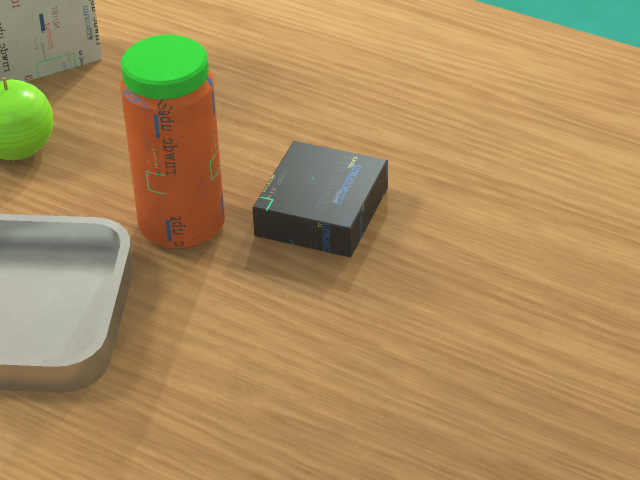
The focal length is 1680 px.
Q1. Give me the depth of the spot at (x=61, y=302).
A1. ~1.146 m

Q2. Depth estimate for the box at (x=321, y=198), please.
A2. ~1.184 m

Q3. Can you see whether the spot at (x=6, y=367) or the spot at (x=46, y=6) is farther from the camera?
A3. the spot at (x=46, y=6)

